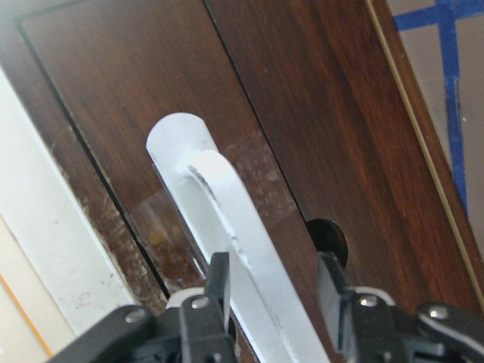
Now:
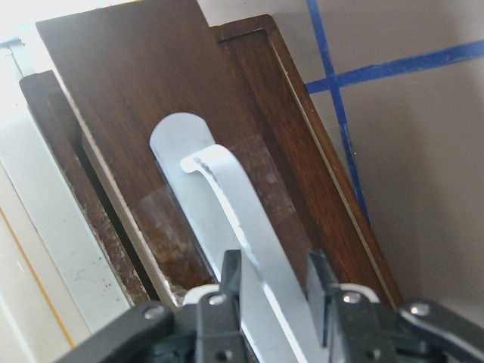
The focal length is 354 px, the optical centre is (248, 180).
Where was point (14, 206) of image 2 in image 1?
out of view
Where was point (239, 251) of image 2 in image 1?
moved
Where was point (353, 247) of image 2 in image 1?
[445, 245]
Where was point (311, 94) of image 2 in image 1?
[403, 32]
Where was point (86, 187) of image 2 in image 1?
[87, 174]
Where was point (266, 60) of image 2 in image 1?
out of view
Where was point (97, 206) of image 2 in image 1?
[105, 201]
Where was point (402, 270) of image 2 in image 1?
out of view
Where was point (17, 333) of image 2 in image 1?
out of view
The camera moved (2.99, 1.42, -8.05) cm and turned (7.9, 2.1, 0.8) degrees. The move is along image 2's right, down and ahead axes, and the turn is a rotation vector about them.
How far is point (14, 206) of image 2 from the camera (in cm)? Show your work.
Match in image 1: out of view, so can't triangulate
Depth by eye: about 21.4 cm
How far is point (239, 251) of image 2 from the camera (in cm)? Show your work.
Match in image 1: it moved, so can't triangulate
Depth by eye: about 14.9 cm
